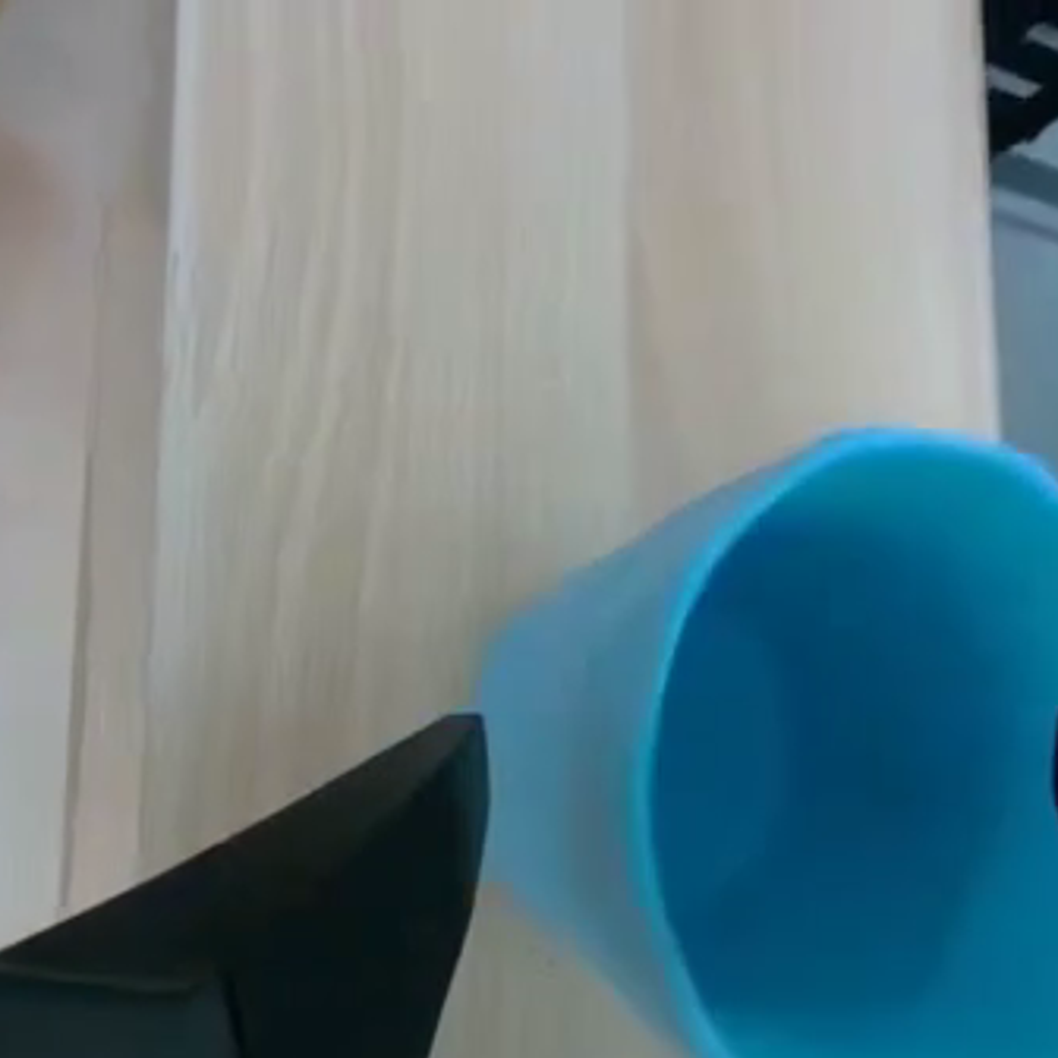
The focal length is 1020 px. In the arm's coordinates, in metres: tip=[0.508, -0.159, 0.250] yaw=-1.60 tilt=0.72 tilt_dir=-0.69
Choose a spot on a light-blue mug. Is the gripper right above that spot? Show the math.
Light-blue mug: at (773, 694)
Where the gripper would land: (461, 766)
Error right in the picture ~ 0.066 m
Error up in the picture ~ 0.016 m
Picture right, in the arm's axes = (cos(yaw), sin(yaw)) = (cos(-1.60), sin(-1.60)) = (-0.029, -1.000)
Picture up, in the arm's axes = (-sin(yaw), cos(yaw)) = (1.000, -0.029)
Move = error right * picture right + error up * picture up = 0.066 * (-0.029, -1.000) + 0.016 * (1.000, -0.029) = (0.014, -0.066) m
Target = tip + move = (0.508, -0.159) + (0.014, -0.066) = (0.522, -0.225) m
Length of the move = sqrt(0.014**2 + (-0.066)**2) = 0.067 m
Lined up (within 0.02 m)? 0.067 >= 0.02, so no
